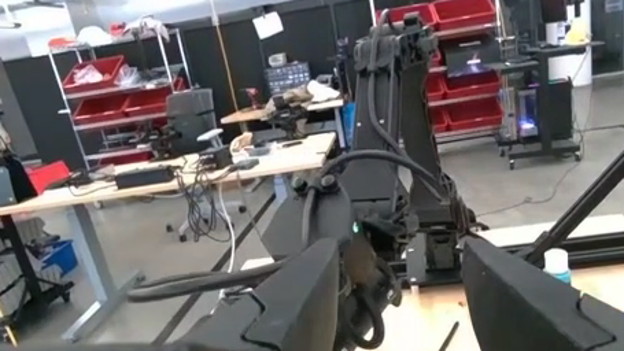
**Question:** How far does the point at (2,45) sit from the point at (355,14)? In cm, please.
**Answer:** 362.5

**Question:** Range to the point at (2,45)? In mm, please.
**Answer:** 4913

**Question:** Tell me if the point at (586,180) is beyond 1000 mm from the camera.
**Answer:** Yes.

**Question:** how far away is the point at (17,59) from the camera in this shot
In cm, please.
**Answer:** 482.2

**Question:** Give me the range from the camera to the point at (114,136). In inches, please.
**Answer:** 175.2

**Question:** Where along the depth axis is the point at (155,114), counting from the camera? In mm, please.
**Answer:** 4402

